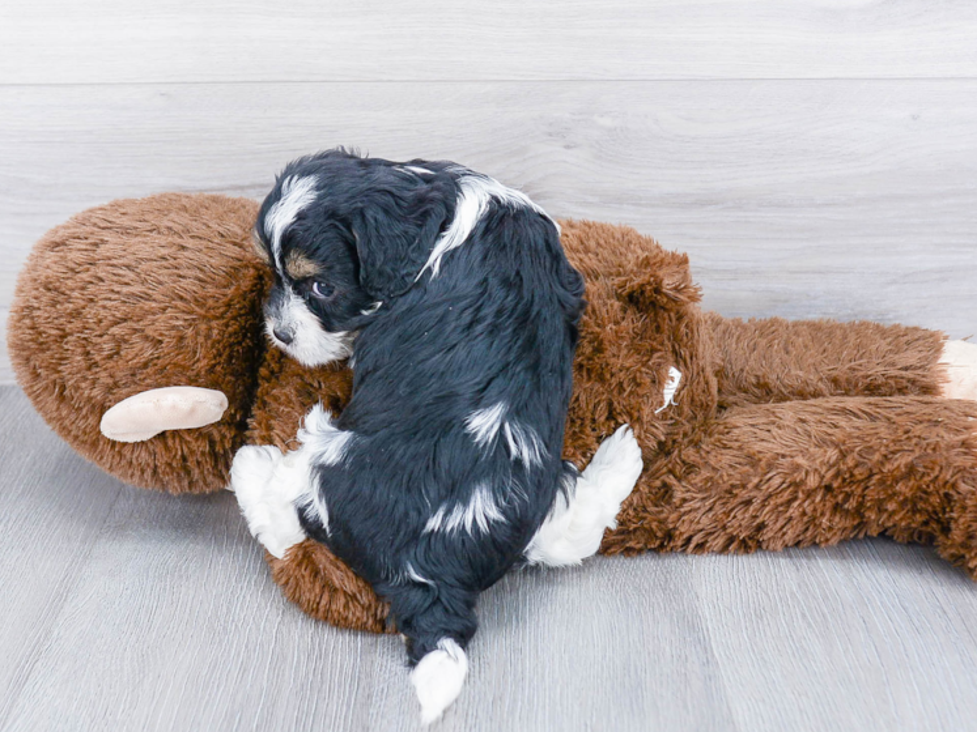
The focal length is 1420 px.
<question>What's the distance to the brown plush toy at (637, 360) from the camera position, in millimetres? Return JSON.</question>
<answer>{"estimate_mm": 843}</answer>
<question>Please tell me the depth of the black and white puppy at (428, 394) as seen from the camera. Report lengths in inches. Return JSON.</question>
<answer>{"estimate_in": 29.9}</answer>
